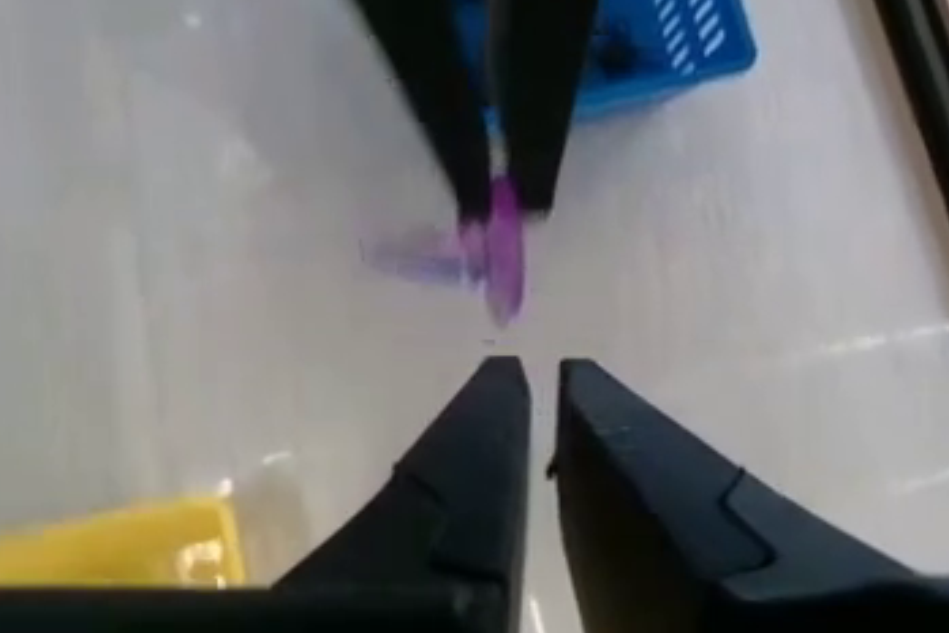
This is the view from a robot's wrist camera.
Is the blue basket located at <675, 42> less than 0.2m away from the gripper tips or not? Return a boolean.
False
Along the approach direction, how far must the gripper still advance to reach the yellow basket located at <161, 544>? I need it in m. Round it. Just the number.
0.13
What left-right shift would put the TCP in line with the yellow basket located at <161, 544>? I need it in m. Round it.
0.11 to the left
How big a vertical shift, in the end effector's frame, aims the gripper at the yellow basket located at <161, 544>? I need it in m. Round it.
0.13 down
